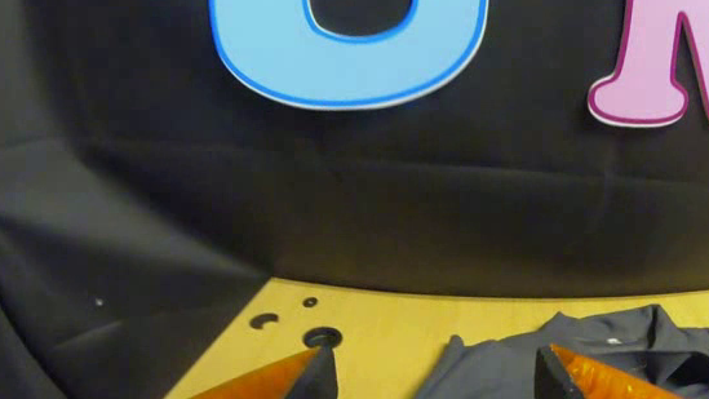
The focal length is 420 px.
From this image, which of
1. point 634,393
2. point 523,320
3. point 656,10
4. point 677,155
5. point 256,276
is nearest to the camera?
point 634,393

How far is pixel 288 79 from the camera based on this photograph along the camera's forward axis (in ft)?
1.365

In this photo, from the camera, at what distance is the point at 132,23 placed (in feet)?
1.411

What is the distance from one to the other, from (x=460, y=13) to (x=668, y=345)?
1.698ft

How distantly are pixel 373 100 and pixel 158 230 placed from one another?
0.421 metres

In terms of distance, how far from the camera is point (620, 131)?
359 mm

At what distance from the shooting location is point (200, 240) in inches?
23.85

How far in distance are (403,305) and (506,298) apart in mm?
152

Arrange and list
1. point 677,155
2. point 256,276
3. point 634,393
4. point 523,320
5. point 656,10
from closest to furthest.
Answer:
point 634,393 < point 656,10 < point 677,155 < point 523,320 < point 256,276

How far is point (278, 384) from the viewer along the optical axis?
0.131 m

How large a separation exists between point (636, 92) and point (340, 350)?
19.10 inches

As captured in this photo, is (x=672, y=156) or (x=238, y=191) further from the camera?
(x=238, y=191)

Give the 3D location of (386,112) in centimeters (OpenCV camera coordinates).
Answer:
(3.2, -10.1, 41.6)

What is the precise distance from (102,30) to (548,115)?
575mm

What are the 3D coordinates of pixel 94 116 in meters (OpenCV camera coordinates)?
(-0.392, -0.125, 0.515)

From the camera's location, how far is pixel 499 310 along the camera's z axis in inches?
21.18

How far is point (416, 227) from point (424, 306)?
15.4cm

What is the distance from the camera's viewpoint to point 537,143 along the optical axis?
1.294 feet

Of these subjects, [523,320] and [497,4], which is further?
[523,320]

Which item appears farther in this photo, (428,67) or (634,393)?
(428,67)

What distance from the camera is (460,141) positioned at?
41.6cm

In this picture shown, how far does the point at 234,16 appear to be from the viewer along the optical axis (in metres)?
0.396

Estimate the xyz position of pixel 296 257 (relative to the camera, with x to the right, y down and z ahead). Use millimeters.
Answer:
(-86, 96, 595)
